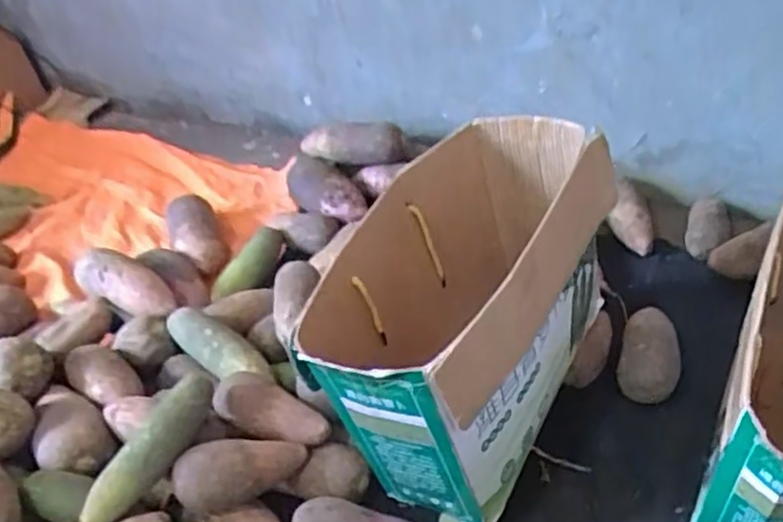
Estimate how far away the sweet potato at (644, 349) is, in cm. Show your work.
Opposite edges: (648, 306), (648, 404)
True size: about 12.7 cm
Size in pixels = 404 - 306 = 98 px
Focal length: about 720 px
Depth = focal length * true size / size in pixels = 720 * 12.7 / 98 = 93.3 cm
